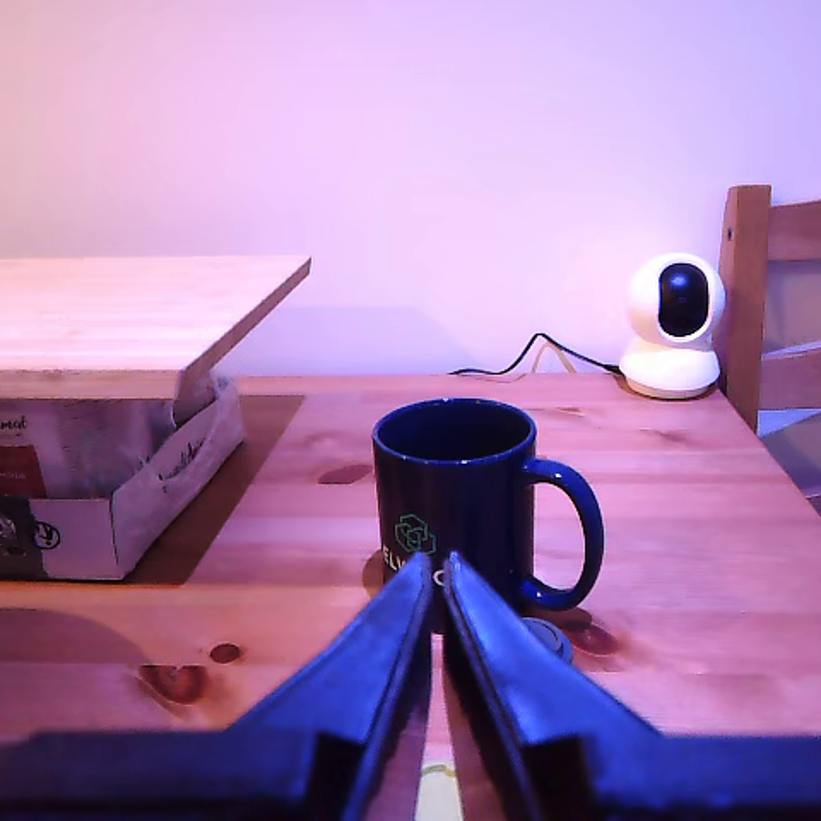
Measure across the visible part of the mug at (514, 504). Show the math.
Physical size ≈ 10.8 cm
Edge pixels: (378, 504), (597, 504)
Size in the image = 597 − 378 = 219 px
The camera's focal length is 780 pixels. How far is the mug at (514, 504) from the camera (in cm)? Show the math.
Depth = focal length × physical size / size in the image = 780 × 10.8 / 219 = 38.5 cm
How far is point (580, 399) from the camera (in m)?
0.705
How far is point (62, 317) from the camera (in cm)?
47.4
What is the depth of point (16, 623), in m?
0.422
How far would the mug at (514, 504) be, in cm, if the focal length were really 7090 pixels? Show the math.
Depth = focal length × physical size / size in the image = 7090 × 10.8 / 219 = 349.6 cm
